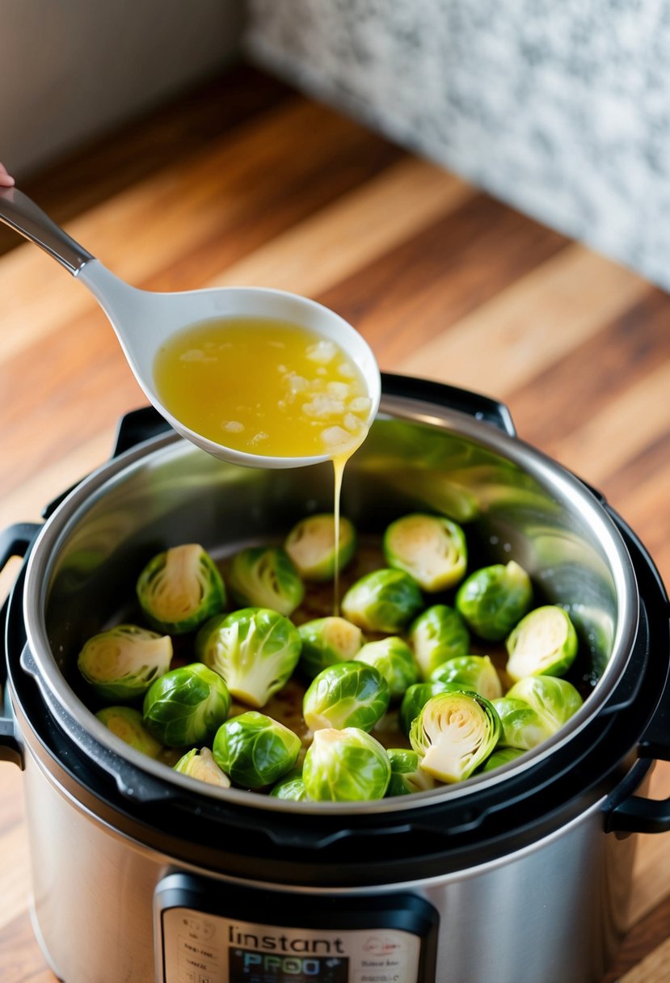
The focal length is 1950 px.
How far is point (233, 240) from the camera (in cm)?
104.5
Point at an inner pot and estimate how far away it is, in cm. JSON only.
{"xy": [373, 495], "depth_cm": 83.1}
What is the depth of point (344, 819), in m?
0.642
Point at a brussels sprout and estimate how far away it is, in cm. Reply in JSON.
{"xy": [250, 651], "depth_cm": 75.2}
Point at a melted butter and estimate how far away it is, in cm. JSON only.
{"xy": [267, 391], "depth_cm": 74.6}
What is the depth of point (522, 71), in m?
1.019
